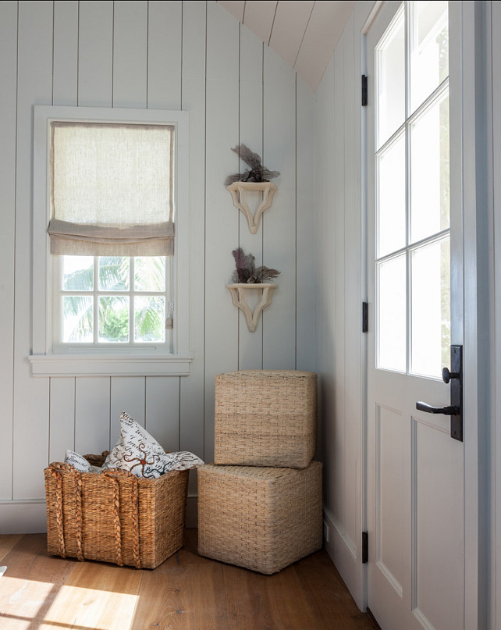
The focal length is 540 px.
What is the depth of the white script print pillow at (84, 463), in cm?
251.2
